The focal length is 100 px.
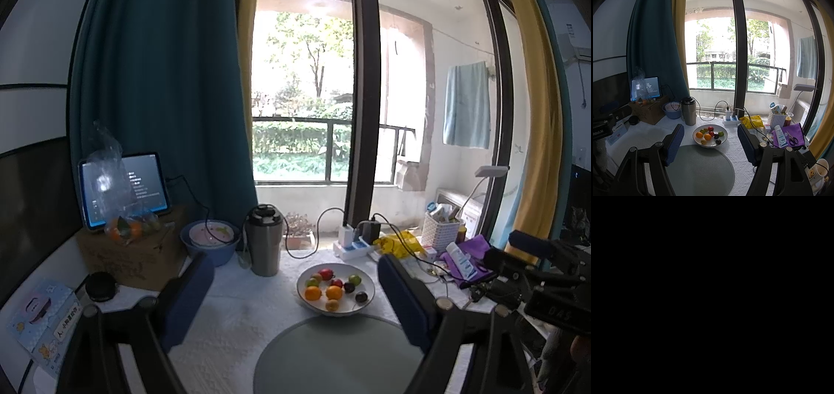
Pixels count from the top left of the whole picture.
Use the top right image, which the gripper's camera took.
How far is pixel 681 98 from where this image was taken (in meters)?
0.663

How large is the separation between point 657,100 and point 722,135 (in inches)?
19.18

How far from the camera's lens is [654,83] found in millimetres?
623

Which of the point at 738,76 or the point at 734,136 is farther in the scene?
the point at 738,76

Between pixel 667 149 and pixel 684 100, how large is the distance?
48.2 cm

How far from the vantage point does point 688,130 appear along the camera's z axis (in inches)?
20.80

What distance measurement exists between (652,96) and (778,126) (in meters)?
0.822

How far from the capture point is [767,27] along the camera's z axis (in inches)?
31.16

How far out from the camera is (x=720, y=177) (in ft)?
0.838

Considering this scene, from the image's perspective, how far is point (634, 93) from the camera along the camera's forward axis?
0.512m

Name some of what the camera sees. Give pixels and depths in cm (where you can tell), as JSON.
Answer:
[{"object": "red apple", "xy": [710, 128], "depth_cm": 51.0}, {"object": "round grey-green mat", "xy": [699, 171], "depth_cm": 28.3}, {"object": "mug", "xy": [817, 172]}, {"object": "power strip", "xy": [731, 117], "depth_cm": 61.1}, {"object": "cardboard box", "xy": [649, 109], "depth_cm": 48.3}, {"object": "blue bowl", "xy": [673, 112], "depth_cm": 57.5}]

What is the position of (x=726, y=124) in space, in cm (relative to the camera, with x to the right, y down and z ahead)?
(8.3, 16.3, 58.3)

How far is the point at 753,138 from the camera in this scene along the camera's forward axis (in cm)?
8.9

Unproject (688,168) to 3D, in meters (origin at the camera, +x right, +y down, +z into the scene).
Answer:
(-0.097, 0.271, 0.291)

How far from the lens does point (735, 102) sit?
0.688 metres

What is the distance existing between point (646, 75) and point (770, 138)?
934 mm

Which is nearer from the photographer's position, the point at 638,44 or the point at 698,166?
the point at 698,166

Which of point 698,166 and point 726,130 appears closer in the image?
point 698,166
